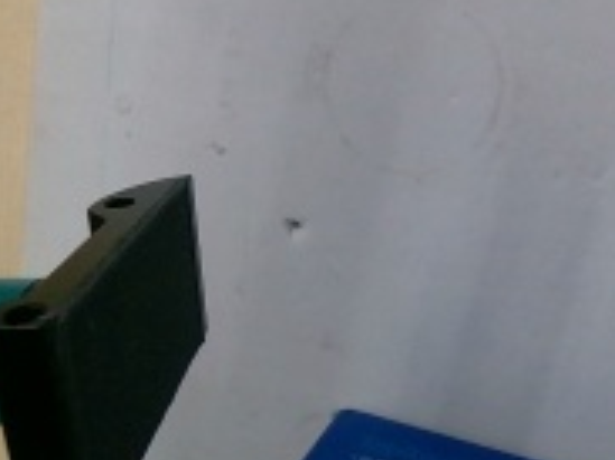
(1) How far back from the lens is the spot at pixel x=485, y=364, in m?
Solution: 0.207
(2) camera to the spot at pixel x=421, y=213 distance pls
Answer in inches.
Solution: 8.1
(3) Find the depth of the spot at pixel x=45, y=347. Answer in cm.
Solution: 7.2
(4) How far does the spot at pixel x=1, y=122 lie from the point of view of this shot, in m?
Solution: 0.255
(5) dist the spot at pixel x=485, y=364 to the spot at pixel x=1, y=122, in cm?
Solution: 17.5
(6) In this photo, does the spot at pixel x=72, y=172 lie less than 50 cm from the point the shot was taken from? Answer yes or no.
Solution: Yes
